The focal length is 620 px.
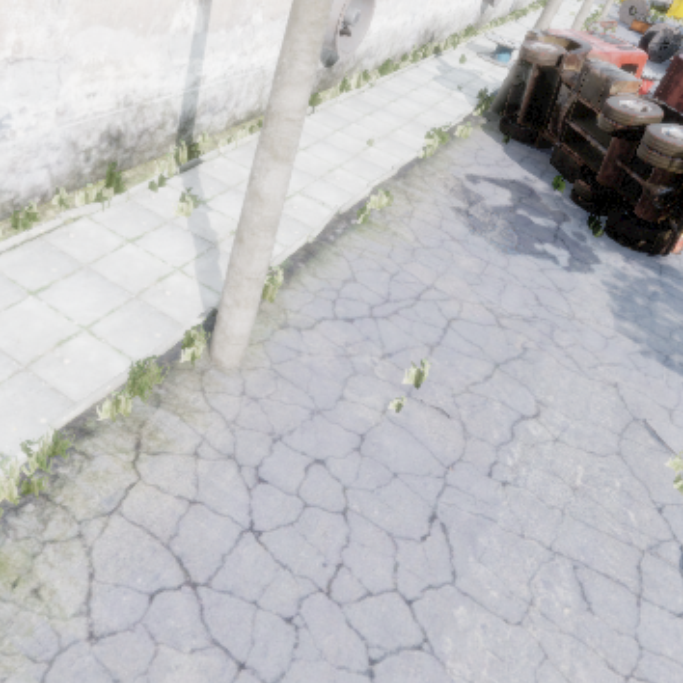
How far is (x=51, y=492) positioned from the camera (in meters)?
6.35

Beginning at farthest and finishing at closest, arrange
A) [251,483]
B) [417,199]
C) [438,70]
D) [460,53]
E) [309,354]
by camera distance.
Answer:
[460,53]
[438,70]
[417,199]
[309,354]
[251,483]

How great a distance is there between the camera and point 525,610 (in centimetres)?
715

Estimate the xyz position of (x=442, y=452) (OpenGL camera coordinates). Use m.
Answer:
(1.27, -1.37, -8.45)

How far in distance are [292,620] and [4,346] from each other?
4701mm

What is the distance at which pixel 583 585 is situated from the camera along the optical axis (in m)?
7.63

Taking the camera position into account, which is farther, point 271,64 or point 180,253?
point 271,64

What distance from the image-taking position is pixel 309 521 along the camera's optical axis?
23.2ft

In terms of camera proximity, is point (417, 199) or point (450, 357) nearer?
point (450, 357)

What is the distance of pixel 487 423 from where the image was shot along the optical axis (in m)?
9.12

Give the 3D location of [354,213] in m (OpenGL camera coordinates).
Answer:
(0.23, 2.71, -12.66)

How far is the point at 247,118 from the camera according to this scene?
14.7 meters

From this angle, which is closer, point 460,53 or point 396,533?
point 396,533

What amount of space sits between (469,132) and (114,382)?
1391 cm

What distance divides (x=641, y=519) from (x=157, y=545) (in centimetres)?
607

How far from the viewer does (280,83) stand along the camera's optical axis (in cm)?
593

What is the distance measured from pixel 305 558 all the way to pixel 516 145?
15.5 m

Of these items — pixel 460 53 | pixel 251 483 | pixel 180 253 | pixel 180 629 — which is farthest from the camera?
pixel 460 53

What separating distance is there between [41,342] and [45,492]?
2.22 meters

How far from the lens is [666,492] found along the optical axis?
9.17m

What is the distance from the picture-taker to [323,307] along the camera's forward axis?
999 centimetres

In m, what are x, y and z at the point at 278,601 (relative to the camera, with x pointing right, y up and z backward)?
(-0.65, -2.46, -6.35)

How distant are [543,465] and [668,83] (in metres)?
16.8
